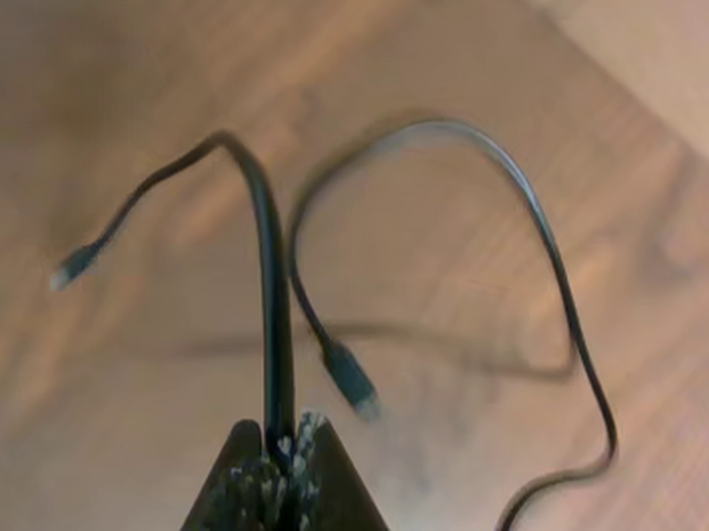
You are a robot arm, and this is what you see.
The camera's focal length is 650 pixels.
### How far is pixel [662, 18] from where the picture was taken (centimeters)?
Roughly 39.9 cm.

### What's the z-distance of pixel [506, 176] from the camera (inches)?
I'd estimate 15.9 in.

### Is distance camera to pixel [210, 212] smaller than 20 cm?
no

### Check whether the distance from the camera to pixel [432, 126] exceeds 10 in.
yes

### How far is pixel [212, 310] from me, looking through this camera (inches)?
The camera is 13.4 in from pixel [212, 310].

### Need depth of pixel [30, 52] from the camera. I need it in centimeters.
It's roughly 34.0 cm from the lens.

